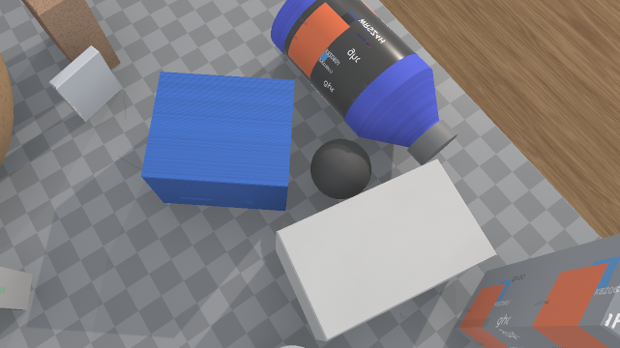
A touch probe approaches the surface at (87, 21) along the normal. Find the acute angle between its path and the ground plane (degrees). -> 0 deg
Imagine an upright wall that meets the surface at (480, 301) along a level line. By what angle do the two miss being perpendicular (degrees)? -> 90 deg
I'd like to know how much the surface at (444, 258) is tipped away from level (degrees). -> 0 deg
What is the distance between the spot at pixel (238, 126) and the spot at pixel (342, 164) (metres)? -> 0.07 m
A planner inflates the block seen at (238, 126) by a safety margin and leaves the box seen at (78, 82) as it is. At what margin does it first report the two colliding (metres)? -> 0.05 m
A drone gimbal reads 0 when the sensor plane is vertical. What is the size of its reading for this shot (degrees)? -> 71 deg
